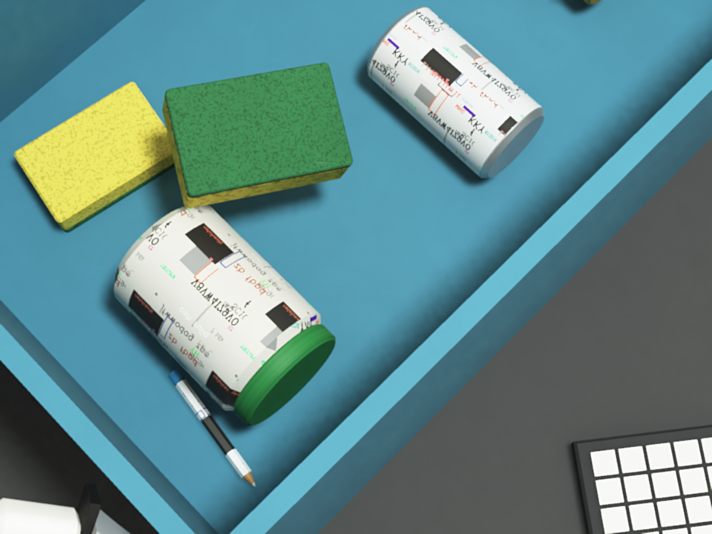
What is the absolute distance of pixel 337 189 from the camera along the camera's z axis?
854mm

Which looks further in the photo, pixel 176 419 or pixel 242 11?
pixel 242 11

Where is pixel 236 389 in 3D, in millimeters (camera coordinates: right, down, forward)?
(-77, 78, 736)

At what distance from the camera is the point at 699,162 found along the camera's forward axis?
861 mm

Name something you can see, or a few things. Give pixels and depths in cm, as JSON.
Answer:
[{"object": "can", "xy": [455, 91], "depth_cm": 80.7}, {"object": "sponge", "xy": [256, 134], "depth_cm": 74.7}]

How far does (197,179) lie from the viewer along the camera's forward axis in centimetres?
73.4

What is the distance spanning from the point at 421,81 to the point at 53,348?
323 mm

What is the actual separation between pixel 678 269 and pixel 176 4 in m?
0.43

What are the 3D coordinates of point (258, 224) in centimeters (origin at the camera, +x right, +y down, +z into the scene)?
(-7.2, -3.1, 84.7)

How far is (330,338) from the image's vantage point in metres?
0.76

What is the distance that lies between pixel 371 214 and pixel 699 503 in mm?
304

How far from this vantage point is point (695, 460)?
77.8 cm

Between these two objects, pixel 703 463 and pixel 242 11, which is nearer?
pixel 703 463

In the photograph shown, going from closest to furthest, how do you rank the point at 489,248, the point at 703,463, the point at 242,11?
the point at 703,463 → the point at 489,248 → the point at 242,11

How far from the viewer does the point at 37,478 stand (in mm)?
797

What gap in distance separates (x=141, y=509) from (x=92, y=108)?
374 millimetres

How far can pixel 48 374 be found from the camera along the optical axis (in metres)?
0.60

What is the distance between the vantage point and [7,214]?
2.793 feet
